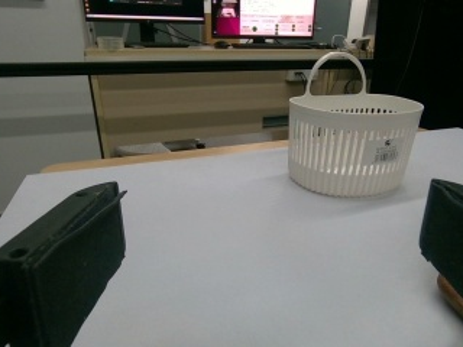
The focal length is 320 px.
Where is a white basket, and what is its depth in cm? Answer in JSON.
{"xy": [352, 130], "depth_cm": 32.9}
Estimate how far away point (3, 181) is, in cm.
128.7
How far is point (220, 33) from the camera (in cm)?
173.0
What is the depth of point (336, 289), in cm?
23.2
